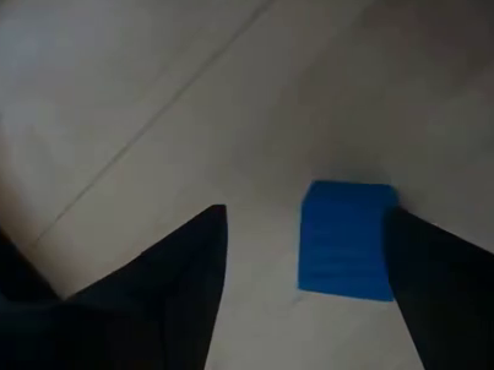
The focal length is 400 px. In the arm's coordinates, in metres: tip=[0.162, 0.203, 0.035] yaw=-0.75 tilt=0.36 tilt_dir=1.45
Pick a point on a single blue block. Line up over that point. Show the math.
Single blue block: pixel (345, 239)
Spot straight below the gripper: (316, 213)
Gap right in the image ≈ 0.009 m
Gap up in the image ≈ -0.007 m
Image right, in the arm's axes = (cos(yaw), sin(yaw)) = (cos(-0.75), sin(-0.75)) = (0.732, -0.682)
Image up, in the arm's axes = (-sin(yaw), cos(yaw)) = (0.682, 0.732)
Move = gap right · image right + gap up · image up = 0.009 · (0.732, -0.682) + (-0.007) · (0.682, 0.732) = (0.002, -0.011) m
New position = tip + move = (0.162, 0.203) + (0.002, -0.011) = (0.164, 0.192) m
Length of the move = √(0.002² + (-0.011)²) = 0.011 m
Lined up before moving (within 0.02 m)? 0.011 < 0.02, so yes
